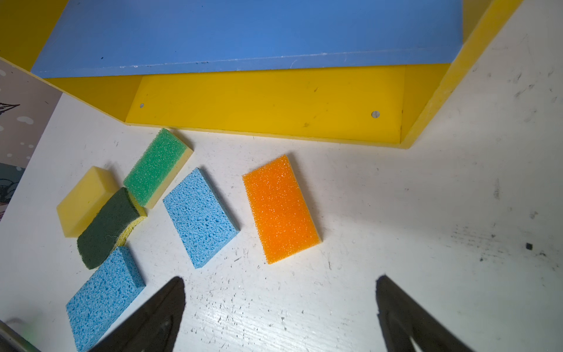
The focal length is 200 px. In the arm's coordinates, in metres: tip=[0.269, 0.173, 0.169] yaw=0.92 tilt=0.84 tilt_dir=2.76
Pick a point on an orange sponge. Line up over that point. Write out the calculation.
Orange sponge: pixel (288, 233)
Where the gripper would land: (316, 261)
Gap right in the picture ≈ -0.030 m
Gap up in the picture ≈ 0.030 m
Picture right, in the arm's axes = (cos(yaw), sin(yaw)) = (cos(0.92), sin(0.92)) = (0.606, 0.796)
Picture up, in the arm's axes = (-sin(yaw), cos(yaw)) = (-0.796, 0.606)
Move = gap right · picture right + gap up · picture up = -0.030 · (0.606, 0.796) + 0.030 · (-0.796, 0.606) = (-0.042, -0.006) m
Target = tip + move = (0.269, 0.173) + (-0.042, -0.006) = (0.227, 0.167) m
Distance to move = √((-0.042)² + (-0.006)²) = 0.042 m
Lined up to begin with (within 0.02 m)? 0.042 ≥ 0.02, so no
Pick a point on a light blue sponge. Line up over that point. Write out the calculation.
Light blue sponge: pixel (110, 290)
Where the gripper would land: (316, 261)
Gap right in the picture ≈ -0.307 m
Gap up in the picture ≈ -0.040 m
Picture right, in the arm's axes = (cos(yaw), sin(yaw)) = (cos(0.92), sin(0.92)) = (0.606, 0.796)
Picture up, in the arm's axes = (-sin(yaw), cos(yaw)) = (-0.796, 0.606)
Move = gap right · picture right + gap up · picture up = -0.307 · (0.606, 0.796) + (-0.040) · (-0.796, 0.606) = (-0.154, -0.269) m
Target = tip + move = (0.269, 0.173) + (-0.154, -0.269) = (0.115, -0.096) m
Distance to move = √((-0.154)² + (-0.269)²) = 0.310 m
Lined up to begin with (within 0.02 m)? 0.310 ≥ 0.02, so no
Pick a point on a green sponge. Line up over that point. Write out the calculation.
Green sponge: pixel (157, 167)
Where the gripper would land: (316, 261)
Gap right in the picture ≈ -0.250 m
Gap up in the picture ≈ 0.132 m
Picture right, in the arm's axes = (cos(yaw), sin(yaw)) = (cos(0.92), sin(0.92)) = (0.606, 0.796)
Picture up, in the arm's axes = (-sin(yaw), cos(yaw)) = (-0.796, 0.606)
Move = gap right · picture right + gap up · picture up = -0.250 · (0.606, 0.796) + 0.132 · (-0.796, 0.606) = (-0.257, -0.119) m
Target = tip + move = (0.269, 0.173) + (-0.257, -0.119) = (0.012, 0.054) m
Distance to move = √((-0.257)² + (-0.119)²) = 0.283 m
Lined up to begin with (within 0.02 m)? 0.283 ≥ 0.02, so no
